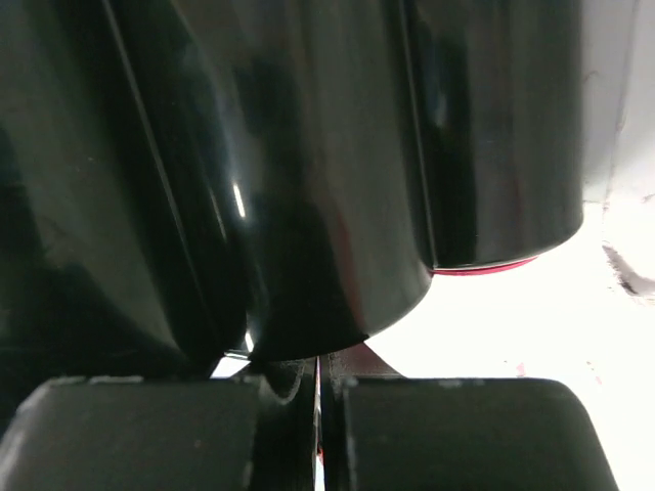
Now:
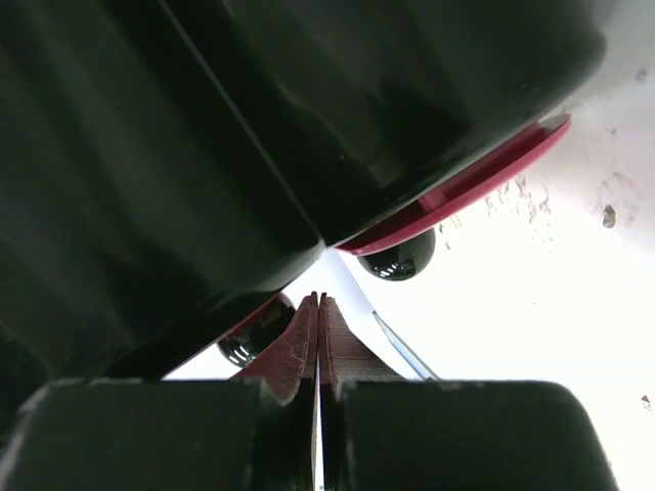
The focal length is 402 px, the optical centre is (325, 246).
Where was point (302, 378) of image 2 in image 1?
on the gripper
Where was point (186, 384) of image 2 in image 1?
on the gripper
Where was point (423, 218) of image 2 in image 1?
moved
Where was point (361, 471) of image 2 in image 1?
on the gripper
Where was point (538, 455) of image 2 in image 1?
on the gripper
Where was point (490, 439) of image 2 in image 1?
on the gripper
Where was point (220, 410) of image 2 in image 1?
on the gripper
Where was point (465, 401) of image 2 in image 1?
on the gripper
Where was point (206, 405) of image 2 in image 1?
on the gripper
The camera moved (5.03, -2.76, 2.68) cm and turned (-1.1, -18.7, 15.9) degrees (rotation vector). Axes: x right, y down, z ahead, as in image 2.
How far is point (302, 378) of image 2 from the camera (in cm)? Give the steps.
Same point in image 1: it moves with the camera, so can't triangulate
Depth by eye ≈ 7.5 cm
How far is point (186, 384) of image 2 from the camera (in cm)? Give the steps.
Same point in image 1: it moves with the camera, so can't triangulate
Depth by eye ≈ 3.4 cm
